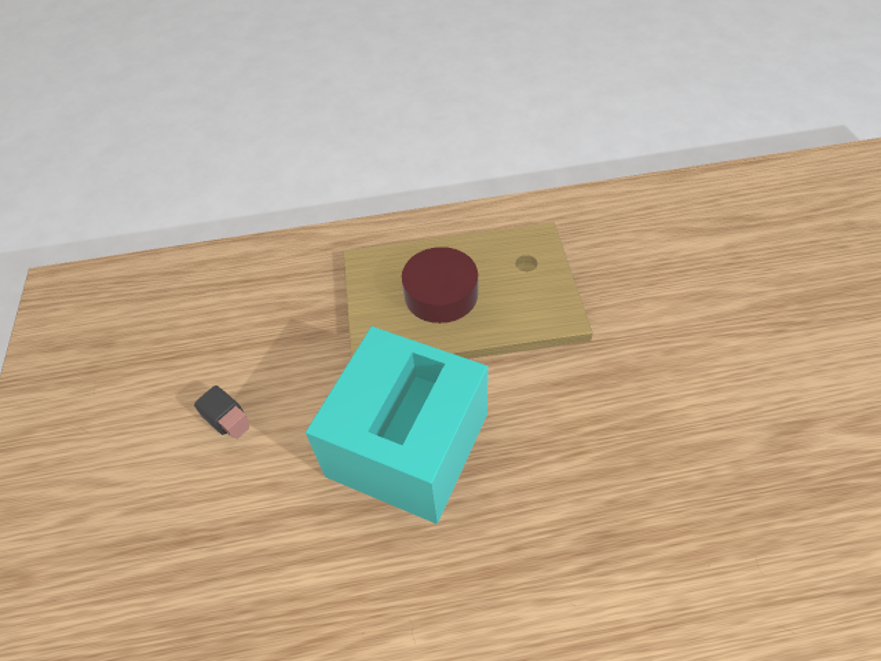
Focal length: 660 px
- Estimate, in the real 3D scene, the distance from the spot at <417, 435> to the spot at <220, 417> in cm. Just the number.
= 12
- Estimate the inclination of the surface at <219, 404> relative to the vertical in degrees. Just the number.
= 89
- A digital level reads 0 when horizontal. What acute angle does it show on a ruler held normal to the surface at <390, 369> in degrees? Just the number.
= 90
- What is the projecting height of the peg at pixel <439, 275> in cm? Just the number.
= 2
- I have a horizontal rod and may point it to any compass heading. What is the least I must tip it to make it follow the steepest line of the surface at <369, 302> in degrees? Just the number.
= 0
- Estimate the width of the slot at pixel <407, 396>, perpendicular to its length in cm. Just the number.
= 2
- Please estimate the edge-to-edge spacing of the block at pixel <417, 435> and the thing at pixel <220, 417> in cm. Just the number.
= 5
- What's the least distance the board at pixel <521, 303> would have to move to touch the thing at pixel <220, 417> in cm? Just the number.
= 7
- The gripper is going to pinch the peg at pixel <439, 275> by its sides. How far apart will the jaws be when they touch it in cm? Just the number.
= 5
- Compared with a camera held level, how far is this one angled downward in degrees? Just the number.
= 54
